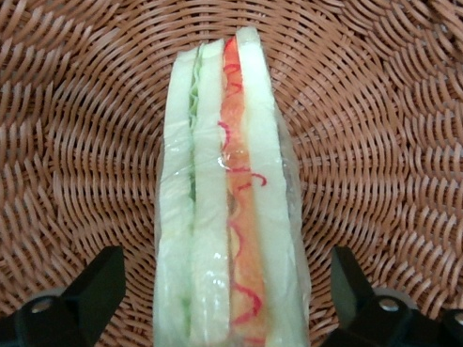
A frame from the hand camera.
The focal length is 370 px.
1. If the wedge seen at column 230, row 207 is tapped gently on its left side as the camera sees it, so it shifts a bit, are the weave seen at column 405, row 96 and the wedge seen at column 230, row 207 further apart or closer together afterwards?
closer together
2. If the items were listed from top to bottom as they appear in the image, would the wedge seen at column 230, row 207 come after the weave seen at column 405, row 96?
yes
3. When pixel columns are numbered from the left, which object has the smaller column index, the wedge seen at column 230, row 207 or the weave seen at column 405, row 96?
the wedge
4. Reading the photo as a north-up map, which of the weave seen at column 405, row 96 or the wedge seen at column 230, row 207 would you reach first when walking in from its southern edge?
the wedge
